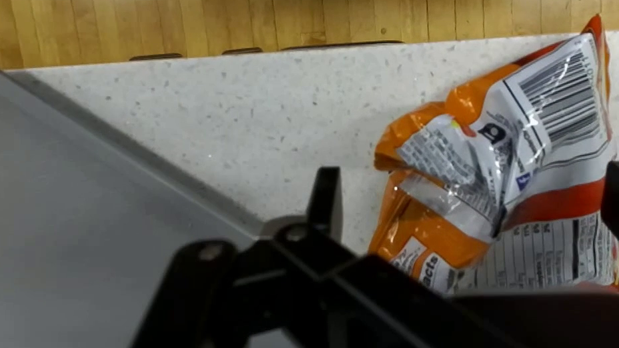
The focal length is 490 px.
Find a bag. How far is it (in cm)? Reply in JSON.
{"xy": [549, 181], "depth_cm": 17.6}
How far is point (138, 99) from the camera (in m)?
0.245
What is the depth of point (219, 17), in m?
1.140
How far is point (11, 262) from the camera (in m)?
0.278
